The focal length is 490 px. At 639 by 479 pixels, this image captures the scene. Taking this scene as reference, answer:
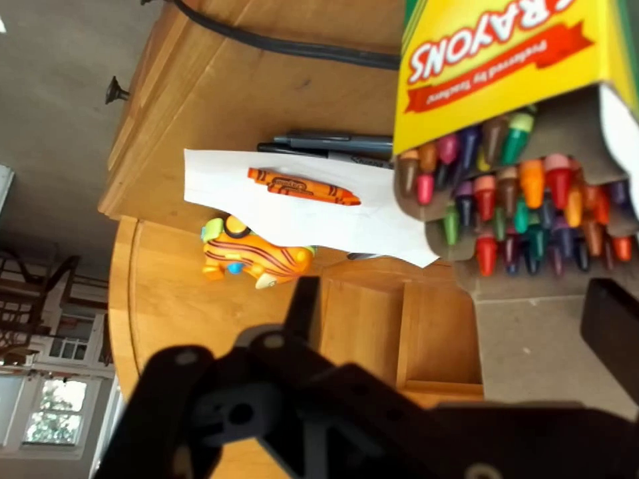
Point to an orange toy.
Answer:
(254, 255)

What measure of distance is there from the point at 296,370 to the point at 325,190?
1.043ft

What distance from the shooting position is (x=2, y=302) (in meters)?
4.50

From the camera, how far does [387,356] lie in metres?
0.74

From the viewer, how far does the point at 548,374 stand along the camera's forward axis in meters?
0.17

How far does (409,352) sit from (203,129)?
0.41m

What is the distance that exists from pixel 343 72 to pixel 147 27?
138.3 cm

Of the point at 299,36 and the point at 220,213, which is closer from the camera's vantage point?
the point at 299,36

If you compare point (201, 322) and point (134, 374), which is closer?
point (134, 374)

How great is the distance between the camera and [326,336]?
694 millimetres

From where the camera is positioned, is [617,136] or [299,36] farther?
[299,36]

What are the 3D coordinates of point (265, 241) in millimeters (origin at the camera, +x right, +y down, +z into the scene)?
(-56, 3, 516)

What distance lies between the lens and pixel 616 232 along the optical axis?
5.52 inches

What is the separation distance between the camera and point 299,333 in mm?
124

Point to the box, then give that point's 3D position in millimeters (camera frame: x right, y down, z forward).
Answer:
[494,74], at (52, -49, 141)

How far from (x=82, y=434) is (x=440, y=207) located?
6045mm

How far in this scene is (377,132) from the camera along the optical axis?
1.060 ft

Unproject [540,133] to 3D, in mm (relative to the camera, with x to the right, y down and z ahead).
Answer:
(65, -31, 139)

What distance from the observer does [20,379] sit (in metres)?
5.08
